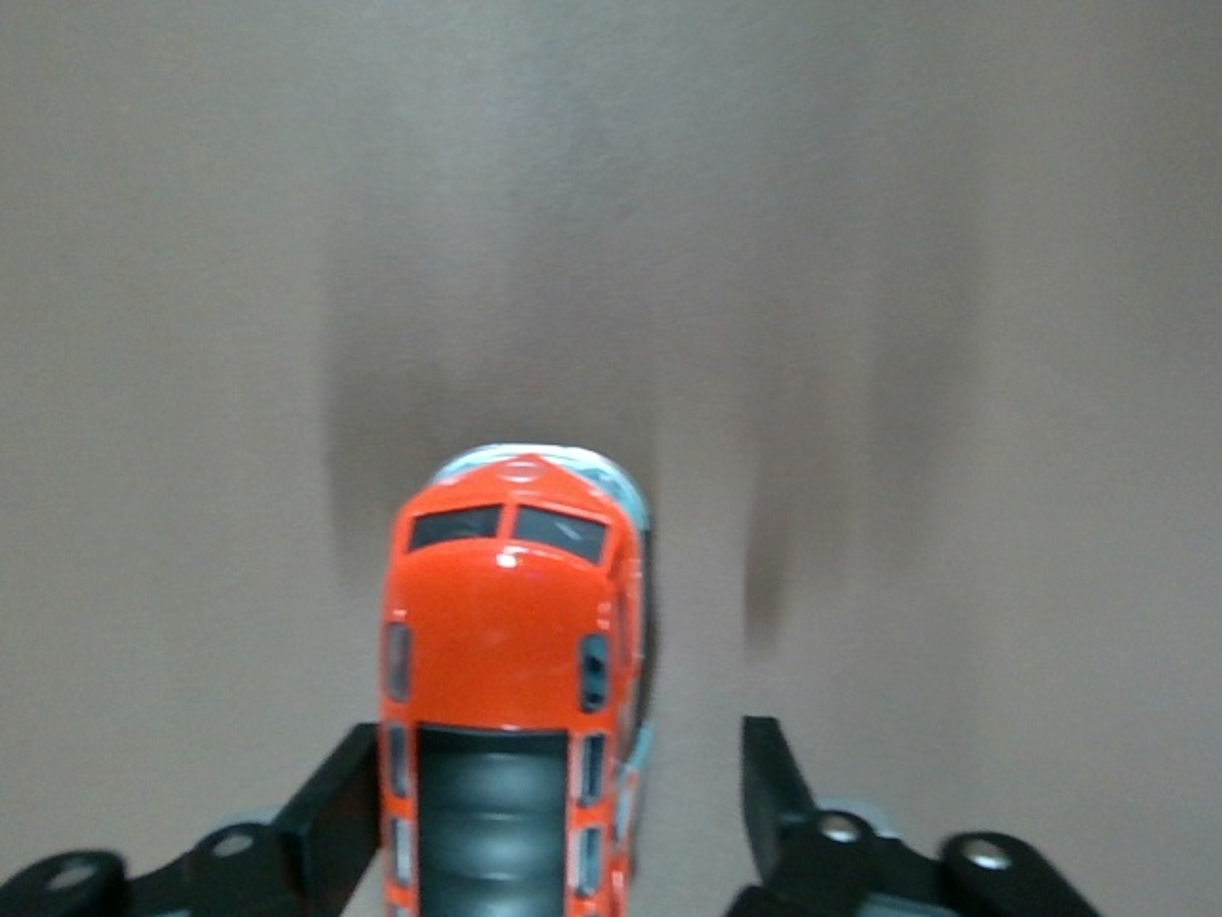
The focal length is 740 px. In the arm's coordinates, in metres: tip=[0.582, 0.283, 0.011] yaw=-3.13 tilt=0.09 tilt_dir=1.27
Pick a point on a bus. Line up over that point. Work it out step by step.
Bus: at (506, 669)
Going straight down, the gripper lands at: (570, 746)
Gap right in the image: about -0.008 m
Gap up in the image: about 0.032 m
Image right, in the arm's axes = (cos(yaw), sin(yaw)) = (cos(-3.13), sin(-3.13)) = (-1.000, -0.012)
Image up, in the arm's axes = (-sin(yaw), cos(yaw)) = (0.012, -1.000)
Move = gap right * image right + gap up * image up = -0.008 * (-1.000, -0.012) + 0.032 * (0.012, -1.000) = (0.008, -0.032) m
Goal = tip + move = (0.582, 0.283) + (0.008, -0.032) = (0.590, 0.251) m
Length of the move = sqrt(0.008^2 + (-0.032)^2) = 0.033 m
Lined up before moving (within 0.02 m)? 0.033 >= 0.02, so no
